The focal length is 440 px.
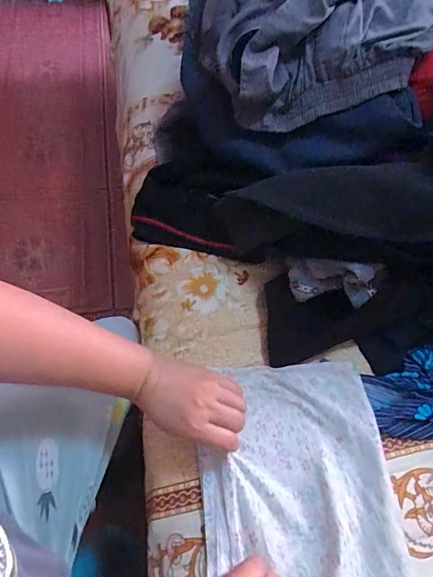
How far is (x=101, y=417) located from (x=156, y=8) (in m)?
0.79

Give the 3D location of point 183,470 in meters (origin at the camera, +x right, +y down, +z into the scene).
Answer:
(-0.035, 0.192, 0.466)

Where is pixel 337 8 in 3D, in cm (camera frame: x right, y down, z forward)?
(13.9, -32.3, 49.4)

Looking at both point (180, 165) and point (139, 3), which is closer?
point (180, 165)

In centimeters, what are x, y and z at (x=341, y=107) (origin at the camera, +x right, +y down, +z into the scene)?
(14.3, -20.8, 49.5)

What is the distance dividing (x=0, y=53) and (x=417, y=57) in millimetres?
1828

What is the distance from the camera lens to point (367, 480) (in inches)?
17.50

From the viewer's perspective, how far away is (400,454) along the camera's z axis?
47.6cm

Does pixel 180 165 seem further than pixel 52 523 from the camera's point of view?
Yes

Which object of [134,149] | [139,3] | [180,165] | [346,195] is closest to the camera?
[346,195]

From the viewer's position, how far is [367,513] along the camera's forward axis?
0.43 metres

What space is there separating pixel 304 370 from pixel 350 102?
1.022ft

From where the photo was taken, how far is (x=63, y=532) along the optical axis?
0.45 metres

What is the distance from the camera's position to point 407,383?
50.4cm

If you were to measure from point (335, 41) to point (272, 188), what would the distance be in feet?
0.58

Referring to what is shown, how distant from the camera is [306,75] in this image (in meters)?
0.50

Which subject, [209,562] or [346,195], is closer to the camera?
[209,562]

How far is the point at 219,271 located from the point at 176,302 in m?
0.07

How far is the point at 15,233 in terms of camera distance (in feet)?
3.92

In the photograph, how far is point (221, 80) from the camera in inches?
21.42

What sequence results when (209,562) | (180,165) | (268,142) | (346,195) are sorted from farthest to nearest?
(180,165) > (268,142) > (346,195) > (209,562)

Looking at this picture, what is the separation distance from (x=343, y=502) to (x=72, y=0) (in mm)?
2238

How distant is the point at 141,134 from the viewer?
71.9cm
